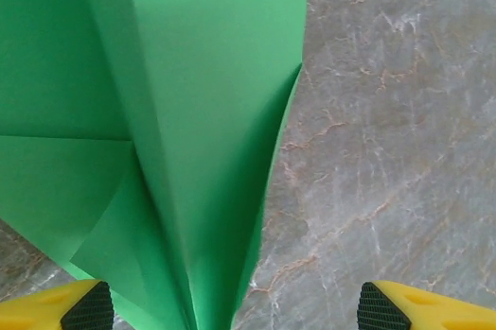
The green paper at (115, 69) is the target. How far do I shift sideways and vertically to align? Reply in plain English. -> Relative to where the gripper currently aims, the green paper at (115, 69) lies 3.3cm left and 5.0cm up.
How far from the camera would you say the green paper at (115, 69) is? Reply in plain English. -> In camera coordinates, the green paper at (115, 69) has a depth of 10.3cm.
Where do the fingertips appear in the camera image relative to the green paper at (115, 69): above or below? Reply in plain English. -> The fingertips appear below the green paper at (115, 69) in the camera image.
